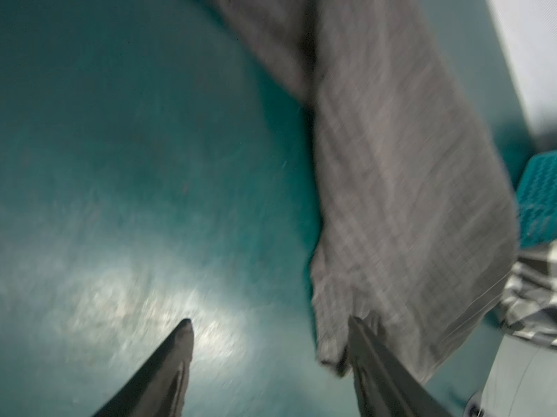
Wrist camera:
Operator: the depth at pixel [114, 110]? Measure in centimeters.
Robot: 14.0 centimeters
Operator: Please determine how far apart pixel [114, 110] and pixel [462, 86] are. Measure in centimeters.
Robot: 40.7 centimeters
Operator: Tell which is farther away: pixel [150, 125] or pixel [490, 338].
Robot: pixel [490, 338]
